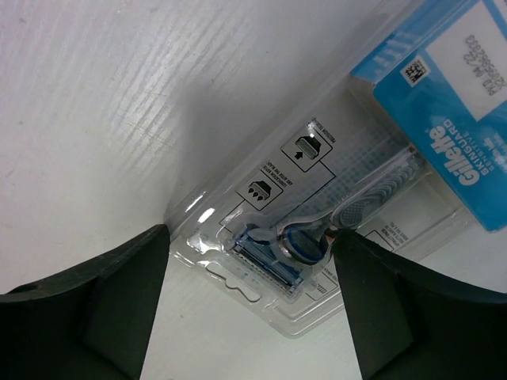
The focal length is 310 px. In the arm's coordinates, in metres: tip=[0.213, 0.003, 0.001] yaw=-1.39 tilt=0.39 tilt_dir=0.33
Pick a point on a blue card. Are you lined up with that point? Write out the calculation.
Blue card: at (445, 127)
Spot straight below the gripper: (245, 228)
Gap right in the picture ≈ 0.069 m
Gap up in the picture ≈ 0.056 m
Picture right, in the arm's axes = (cos(yaw), sin(yaw)) = (cos(-1.39), sin(-1.39)) = (0.180, -0.984)
Picture up, in the arm's axes = (-sin(yaw), cos(yaw)) = (0.984, 0.180)
Move = gap right × picture right + gap up × picture up = 0.069 × (0.180, -0.984) + 0.056 × (0.984, 0.180) = (0.068, -0.058) m
Target = tip + move = (0.213, 0.003) + (0.068, -0.058) = (0.281, -0.055) m
Length of the move = √(0.068² + (-0.058)²) = 0.089 m
Lined up (within 0.02 m)? 0.089 ≥ 0.02, so no
